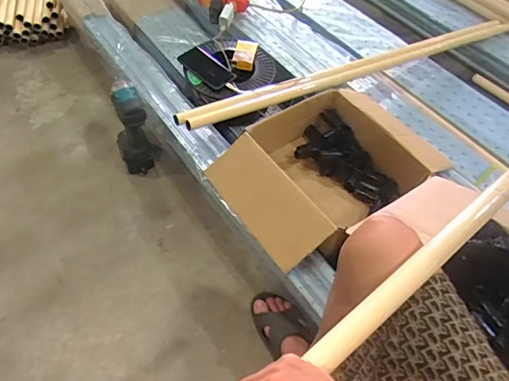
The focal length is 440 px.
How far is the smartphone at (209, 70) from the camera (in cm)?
114.9
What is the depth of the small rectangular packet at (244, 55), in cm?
117.3
